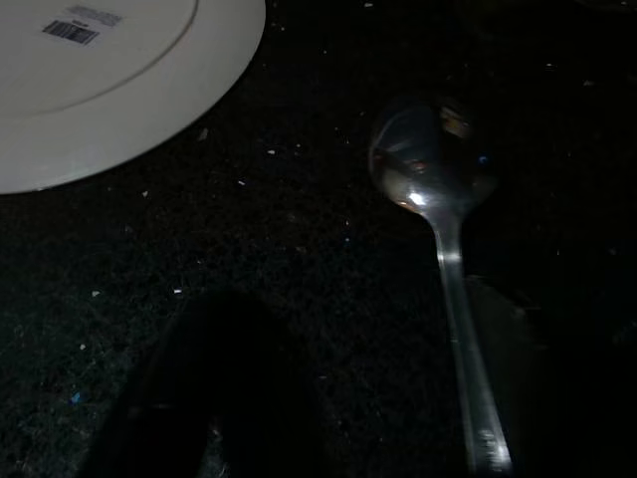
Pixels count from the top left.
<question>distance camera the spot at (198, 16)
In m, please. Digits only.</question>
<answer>0.183</answer>
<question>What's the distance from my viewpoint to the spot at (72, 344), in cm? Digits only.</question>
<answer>10.9</answer>
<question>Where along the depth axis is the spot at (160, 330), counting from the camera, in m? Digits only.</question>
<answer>0.109</answer>
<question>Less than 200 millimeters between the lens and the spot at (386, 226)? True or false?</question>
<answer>true</answer>
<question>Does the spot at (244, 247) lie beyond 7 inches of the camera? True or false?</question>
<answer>false</answer>
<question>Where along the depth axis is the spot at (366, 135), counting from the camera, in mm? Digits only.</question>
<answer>145</answer>
